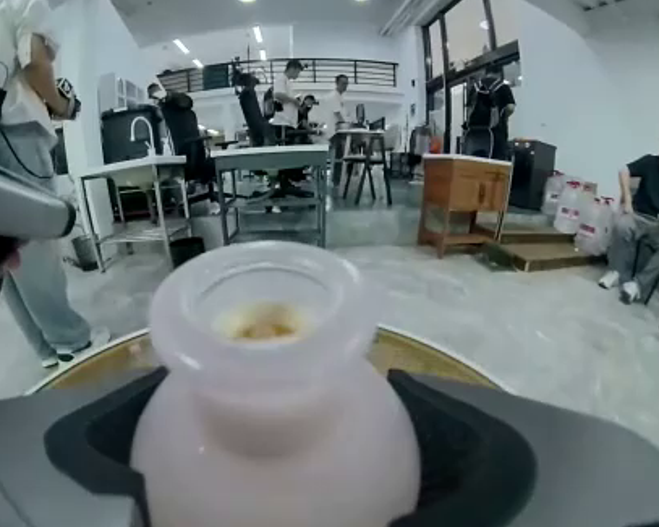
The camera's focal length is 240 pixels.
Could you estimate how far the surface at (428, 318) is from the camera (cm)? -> 114.0 cm
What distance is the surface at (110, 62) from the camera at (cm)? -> 187.2 cm
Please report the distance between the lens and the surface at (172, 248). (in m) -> 1.222 m
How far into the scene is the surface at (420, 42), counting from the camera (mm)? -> 5111 mm
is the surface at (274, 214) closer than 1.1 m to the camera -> no
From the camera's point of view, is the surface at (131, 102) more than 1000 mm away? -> yes
